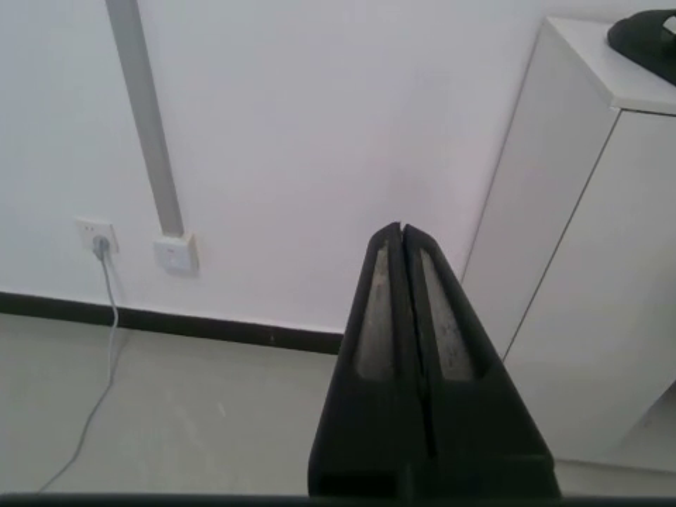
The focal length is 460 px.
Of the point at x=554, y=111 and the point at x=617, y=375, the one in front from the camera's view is the point at x=554, y=111.
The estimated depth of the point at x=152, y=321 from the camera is 0.881 meters.
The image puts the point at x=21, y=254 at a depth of 0.818 meters.
